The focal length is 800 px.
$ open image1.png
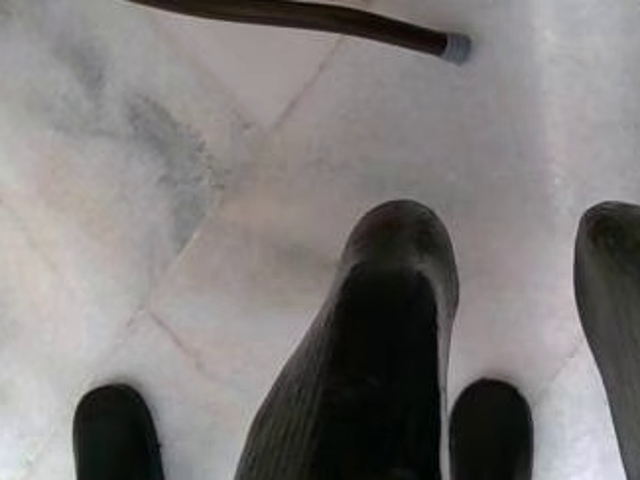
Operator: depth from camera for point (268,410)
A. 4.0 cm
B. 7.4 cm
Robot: B
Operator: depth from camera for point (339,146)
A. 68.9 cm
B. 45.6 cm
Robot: A
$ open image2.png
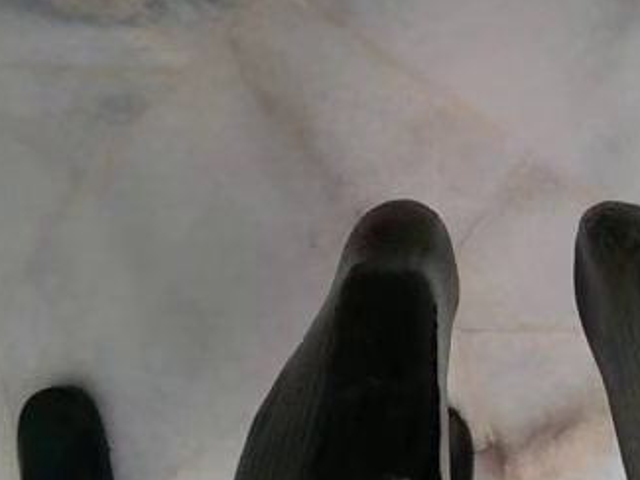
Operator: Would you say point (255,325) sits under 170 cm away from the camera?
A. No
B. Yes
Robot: B
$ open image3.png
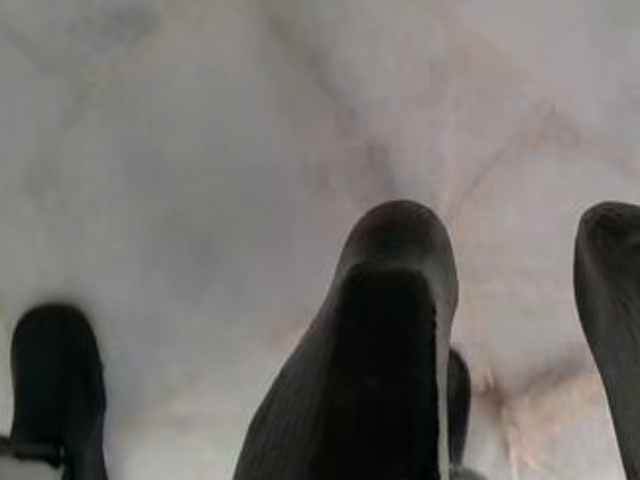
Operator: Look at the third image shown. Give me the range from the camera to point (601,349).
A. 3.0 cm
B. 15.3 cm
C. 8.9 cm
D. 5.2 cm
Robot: C
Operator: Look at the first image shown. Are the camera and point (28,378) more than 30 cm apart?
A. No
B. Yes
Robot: B
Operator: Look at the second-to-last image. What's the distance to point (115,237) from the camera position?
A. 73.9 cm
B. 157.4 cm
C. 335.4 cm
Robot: A
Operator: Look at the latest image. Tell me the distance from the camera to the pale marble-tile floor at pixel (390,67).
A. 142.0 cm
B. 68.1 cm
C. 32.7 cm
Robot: B
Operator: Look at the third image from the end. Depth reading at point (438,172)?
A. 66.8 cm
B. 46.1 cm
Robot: A
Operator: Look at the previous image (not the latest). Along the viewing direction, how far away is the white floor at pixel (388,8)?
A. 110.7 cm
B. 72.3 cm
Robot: B
